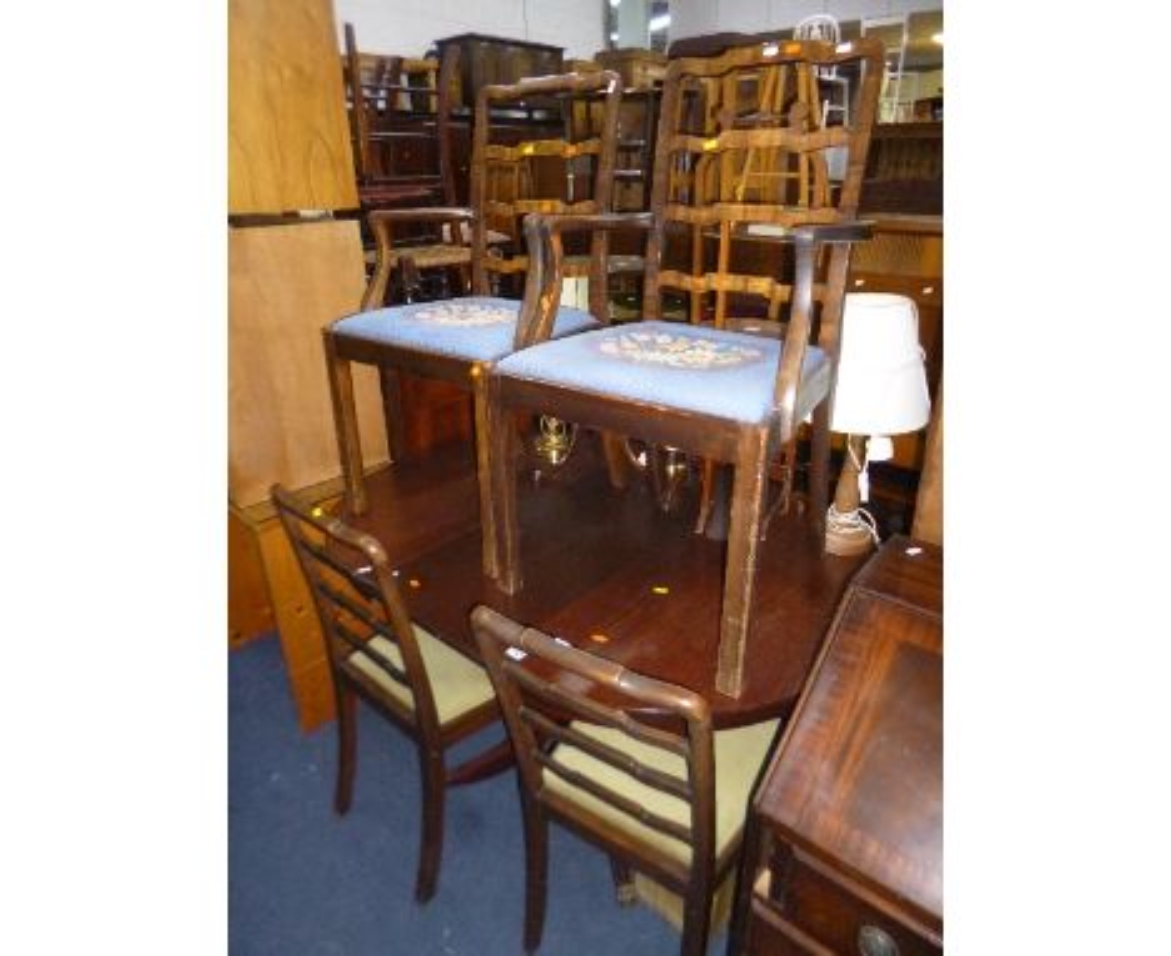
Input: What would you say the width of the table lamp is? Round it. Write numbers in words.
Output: sixteen centimetres
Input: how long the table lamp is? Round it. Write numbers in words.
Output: forty-four centimetres
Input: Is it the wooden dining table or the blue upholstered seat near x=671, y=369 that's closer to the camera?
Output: the blue upholstered seat
